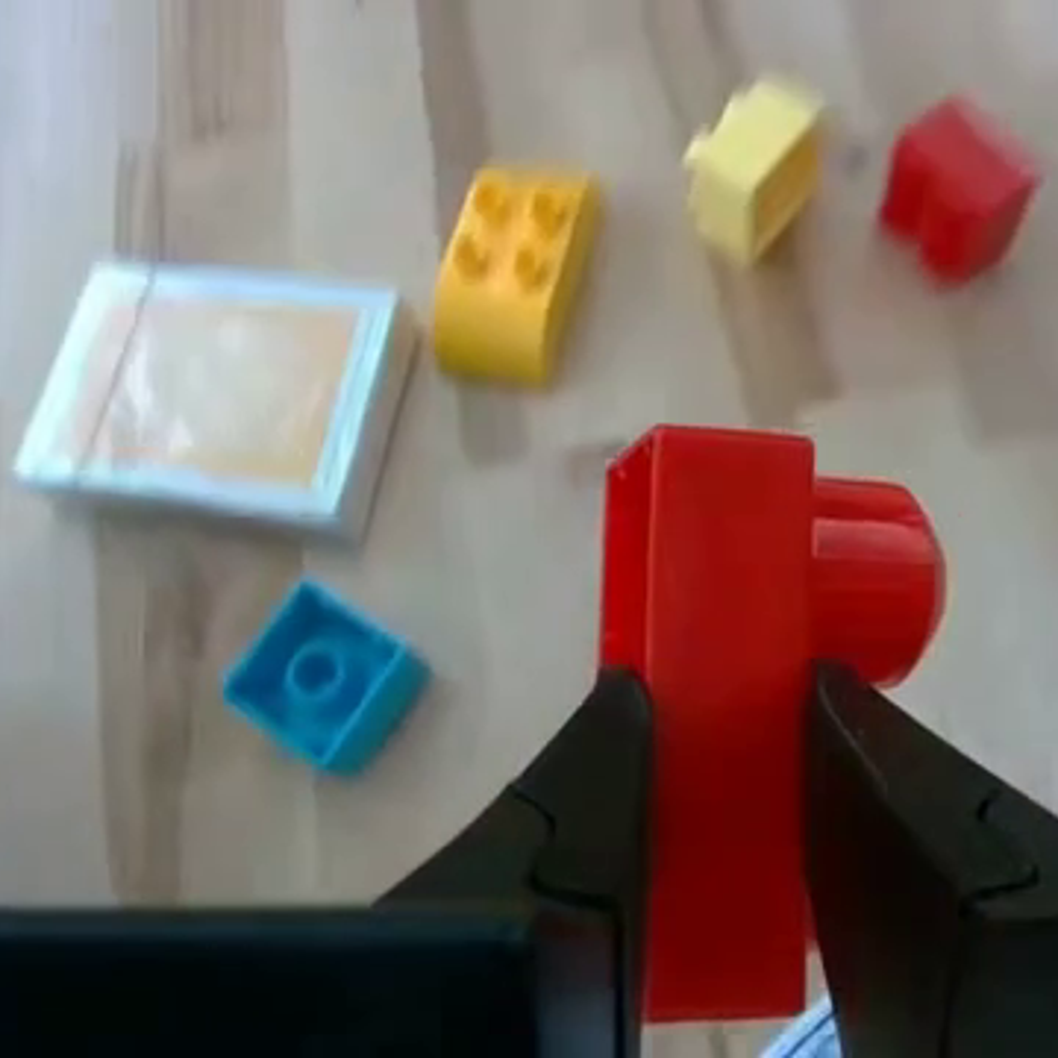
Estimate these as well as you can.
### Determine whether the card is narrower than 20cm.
Yes

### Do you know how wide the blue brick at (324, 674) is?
I'd estimate 3.9cm.

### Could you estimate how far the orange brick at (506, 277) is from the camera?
Close to 24.9cm.

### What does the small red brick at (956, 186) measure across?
It measures about 3.8cm.

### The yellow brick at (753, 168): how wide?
Around 4.4cm, I'd say.

